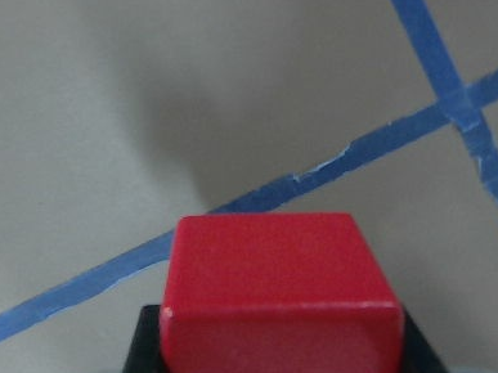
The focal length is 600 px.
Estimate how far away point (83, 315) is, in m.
0.228
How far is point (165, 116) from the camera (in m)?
0.213
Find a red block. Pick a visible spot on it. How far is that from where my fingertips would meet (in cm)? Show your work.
Where the fingertips would meet: at (271, 335), depth ≈ 16.0 cm
Red block: at (282, 315), depth ≈ 11.8 cm
Ahead = object depth - fingertip depth = 11.8 - 16.0 = -4.2 cm
Right of the fingertips ≈ -0.1 cm
Down from the fingertips ≈ -1.9 cm
Straight-line distance = √(ahead² + right² + down²) = √((-4.2)² + (-0.1)² + (-1.9)²) = 4.6 cm
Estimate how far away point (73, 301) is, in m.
0.227
